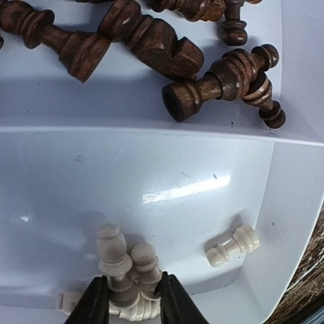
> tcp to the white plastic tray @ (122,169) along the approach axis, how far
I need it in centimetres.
2 cm.
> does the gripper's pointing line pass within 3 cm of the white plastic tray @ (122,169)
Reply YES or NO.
NO.
